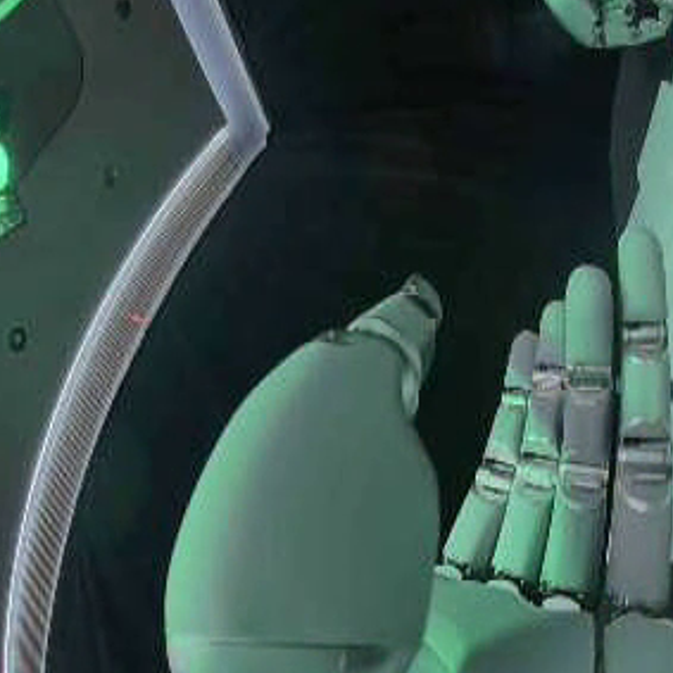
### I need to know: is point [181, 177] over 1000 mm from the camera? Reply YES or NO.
YES

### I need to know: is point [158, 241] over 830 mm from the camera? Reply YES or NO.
YES

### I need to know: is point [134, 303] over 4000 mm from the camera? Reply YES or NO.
NO

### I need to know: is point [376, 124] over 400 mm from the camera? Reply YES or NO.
YES

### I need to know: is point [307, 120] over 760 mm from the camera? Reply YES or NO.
YES

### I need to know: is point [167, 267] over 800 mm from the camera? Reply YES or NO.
YES

